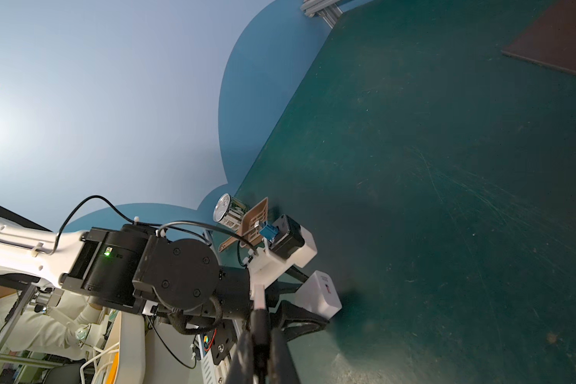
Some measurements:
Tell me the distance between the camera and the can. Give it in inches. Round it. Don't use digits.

twenty-five inches

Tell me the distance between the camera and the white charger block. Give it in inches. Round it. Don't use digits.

thirteen inches

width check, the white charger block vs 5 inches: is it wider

nope

